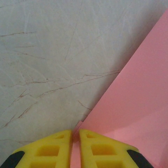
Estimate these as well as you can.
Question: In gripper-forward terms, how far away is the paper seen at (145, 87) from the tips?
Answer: 0.023 meters

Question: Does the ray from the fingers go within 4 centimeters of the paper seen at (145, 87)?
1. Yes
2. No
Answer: 2.

